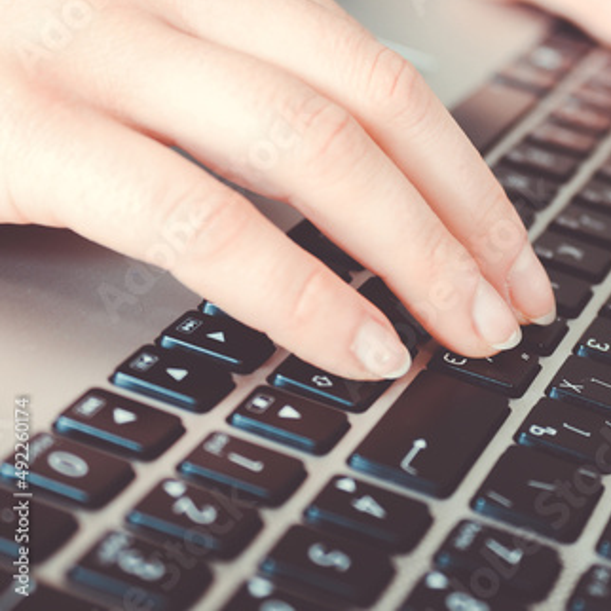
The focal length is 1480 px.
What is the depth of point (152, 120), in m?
0.281
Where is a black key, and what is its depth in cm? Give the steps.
Position in the image: (431, 435)
Edge pixels: (363, 471), (501, 397)
Size in pixels = √((501 − 363)² + (471 − 397)²) = 157 px
Physical size ≈ 2.7 cm
Depth = focal length × physical size ÷ size in pixels = 1480 × 2.7 ÷ 157 = 25.5 cm
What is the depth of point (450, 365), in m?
0.276
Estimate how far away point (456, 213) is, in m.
0.296
